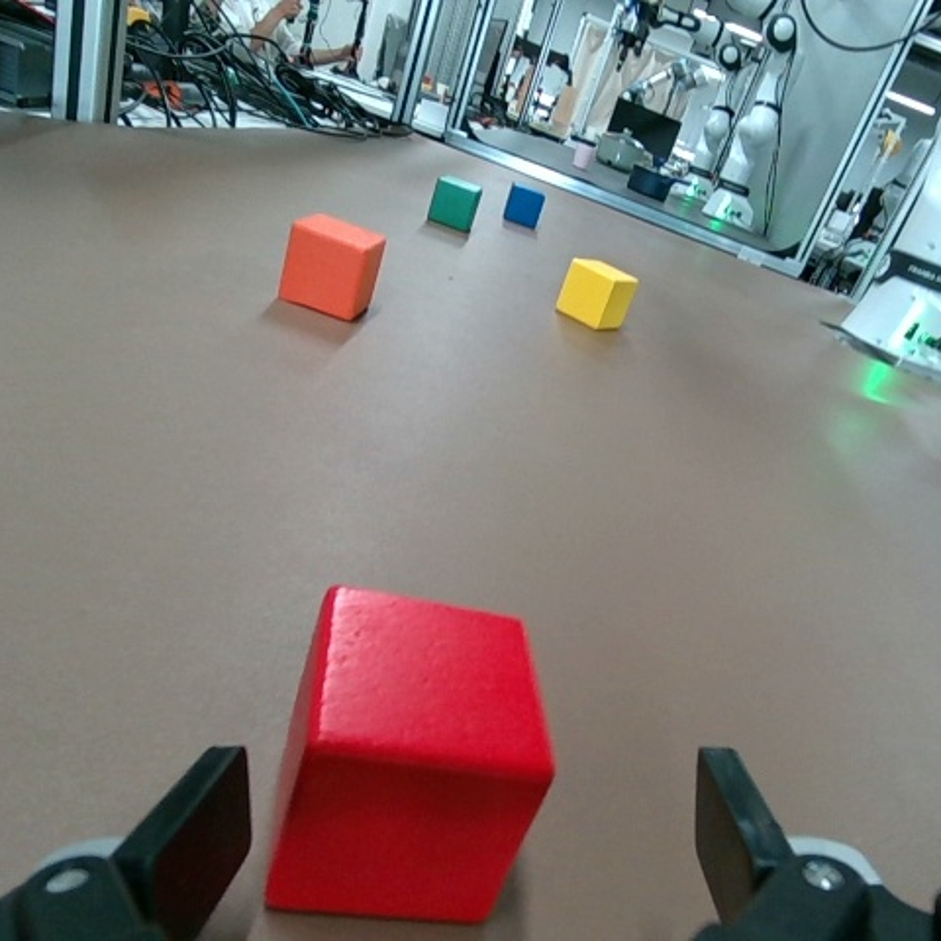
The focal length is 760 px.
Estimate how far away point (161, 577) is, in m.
0.230
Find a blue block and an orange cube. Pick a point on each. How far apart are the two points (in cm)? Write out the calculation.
Blue block: pixel (526, 204), depth ≈ 111.2 cm
Orange cube: pixel (330, 255), depth ≈ 46.9 cm
Gap in the image plane ≈ 29.2 cm
Depth gap = 111.2 - 46.9 = 64.3 cm
Distance = √(gap in the image plane² + depth gap²) = √(29.2² + 64.3²) = 70.6 cm
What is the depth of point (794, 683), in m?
0.295
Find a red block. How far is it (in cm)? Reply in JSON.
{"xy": [418, 769], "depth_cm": 14.4}
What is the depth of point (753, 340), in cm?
92.5
